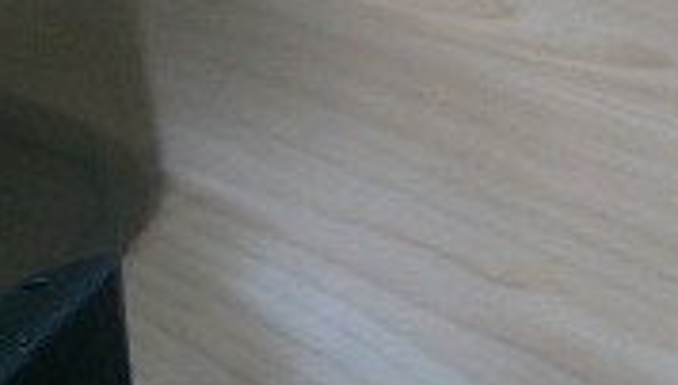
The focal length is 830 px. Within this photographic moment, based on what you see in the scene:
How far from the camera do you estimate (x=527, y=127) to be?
22.9cm

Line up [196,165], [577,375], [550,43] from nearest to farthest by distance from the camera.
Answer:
[577,375] < [196,165] < [550,43]

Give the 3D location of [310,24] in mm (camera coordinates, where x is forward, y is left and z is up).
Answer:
(263, 8, 51)

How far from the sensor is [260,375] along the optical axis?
183mm

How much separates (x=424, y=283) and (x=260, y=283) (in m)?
0.04

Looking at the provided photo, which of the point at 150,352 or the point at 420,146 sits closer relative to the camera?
the point at 150,352

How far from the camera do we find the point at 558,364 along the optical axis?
181mm

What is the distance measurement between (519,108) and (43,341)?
18.4cm

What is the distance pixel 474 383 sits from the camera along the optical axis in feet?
0.59

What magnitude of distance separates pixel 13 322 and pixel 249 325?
120mm

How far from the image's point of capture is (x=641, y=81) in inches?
9.42

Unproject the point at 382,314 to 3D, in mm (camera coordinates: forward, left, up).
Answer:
(192, -10, -29)

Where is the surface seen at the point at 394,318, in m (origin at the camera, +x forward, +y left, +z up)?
(0.191, -0.013, -0.029)

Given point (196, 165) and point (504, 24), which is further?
point (504, 24)

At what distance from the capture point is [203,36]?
0.860ft

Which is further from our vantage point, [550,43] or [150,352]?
[550,43]

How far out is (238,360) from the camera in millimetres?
186

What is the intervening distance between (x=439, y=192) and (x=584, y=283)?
4.4 cm

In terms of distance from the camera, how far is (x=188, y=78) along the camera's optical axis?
0.818ft

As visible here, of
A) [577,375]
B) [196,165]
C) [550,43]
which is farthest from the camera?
[550,43]

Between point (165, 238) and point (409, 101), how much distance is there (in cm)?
7.9

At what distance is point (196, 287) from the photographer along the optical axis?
0.656ft

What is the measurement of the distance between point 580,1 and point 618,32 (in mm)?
18
